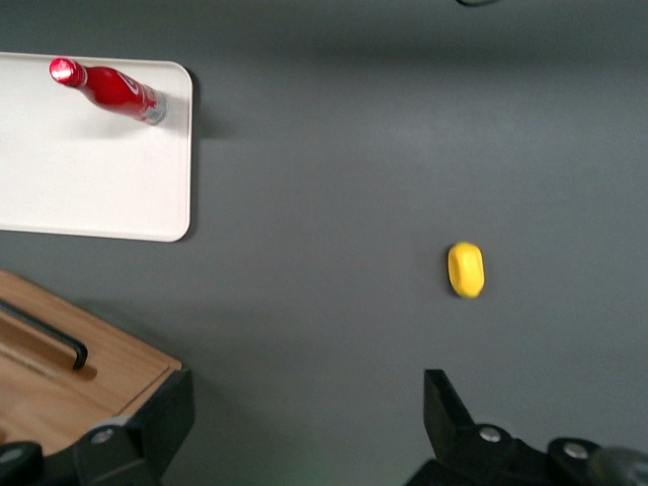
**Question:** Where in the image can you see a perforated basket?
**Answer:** not in the image

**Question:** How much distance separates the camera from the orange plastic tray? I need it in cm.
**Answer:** orange plastic tray not found

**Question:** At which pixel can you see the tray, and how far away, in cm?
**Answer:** (91, 182), 60 centimeters

